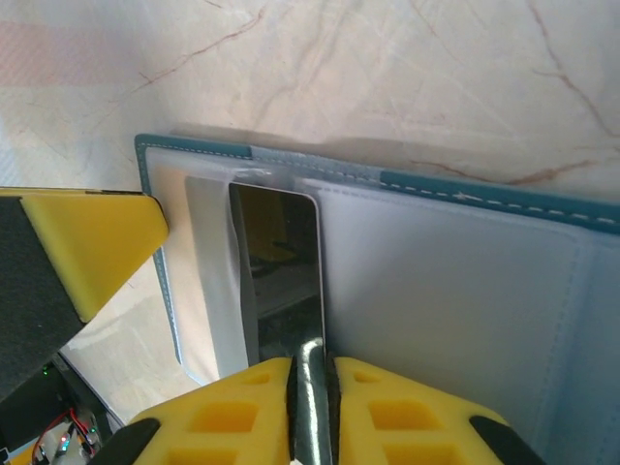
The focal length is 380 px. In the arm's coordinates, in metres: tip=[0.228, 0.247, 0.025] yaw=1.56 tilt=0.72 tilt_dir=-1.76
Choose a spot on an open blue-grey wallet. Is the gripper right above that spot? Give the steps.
Open blue-grey wallet: at (465, 291)
Going straight down, the gripper lands at: (340, 353)
Gap right in the picture ≈ 0.030 m
Gap up in the picture ≈ 0.028 m
Picture right, in the arm's axes = (cos(yaw), sin(yaw)) = (cos(1.56), sin(1.56)) = (0.011, 1.000)
Picture up, in the arm's axes = (-sin(yaw), cos(yaw)) = (-1.000, 0.011)
Move = gap right × picture right + gap up × picture up = 0.030 × (0.011, 1.000) + 0.028 × (-1.000, 0.011) = (-0.028, 0.030) m
New position = tip + move = (0.228, 0.247) + (-0.028, 0.030) = (0.200, 0.277) m
Distance to move = √((-0.028)² + 0.030²) = 0.041 m
Lined up (within 0.02 m)? 0.041 ≥ 0.02, so no
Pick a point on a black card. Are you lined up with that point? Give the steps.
Black card: at (281, 262)
Going straight down, the gripper lands at: (340, 353)
Gap right in the picture ≈ -0.018 m
Gap up in the picture ≈ 0.023 m
Picture right, in the arm's axes = (cos(yaw), sin(yaw)) = (cos(1.56), sin(1.56)) = (0.011, 1.000)
Picture up, in the arm's axes = (-sin(yaw), cos(yaw)) = (-1.000, 0.011)
Move = gap right × picture right + gap up × picture up = -0.018 × (0.011, 1.000) + 0.023 × (-1.000, 0.011) = (-0.023, -0.018) m
New position = tip + move = (0.228, 0.247) + (-0.023, -0.018) = (0.205, 0.229) m
Distance to move = √((-0.023)² + (-0.018)²) = 0.029 m
Lined up (within 0.02 m)? 0.029 ≥ 0.02, so no
